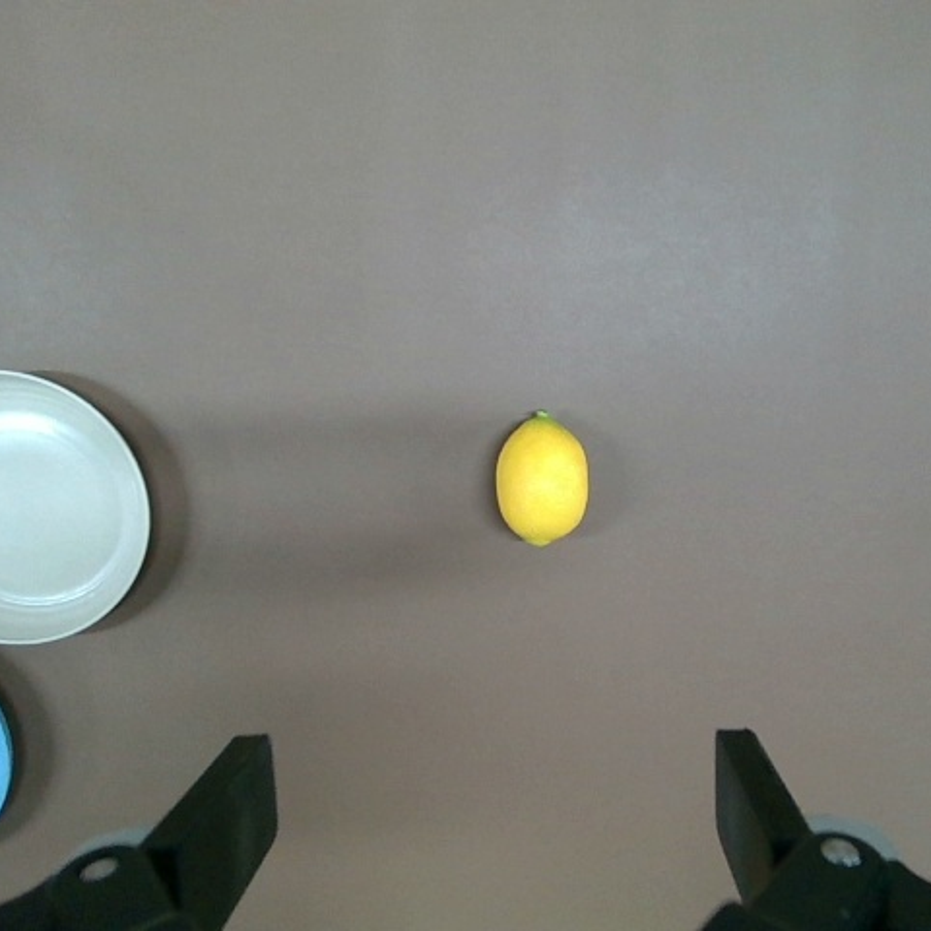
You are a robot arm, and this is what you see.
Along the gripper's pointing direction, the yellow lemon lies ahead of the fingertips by 0.33 m.
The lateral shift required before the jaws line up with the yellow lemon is 0.01 m right.
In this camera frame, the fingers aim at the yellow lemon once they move up.
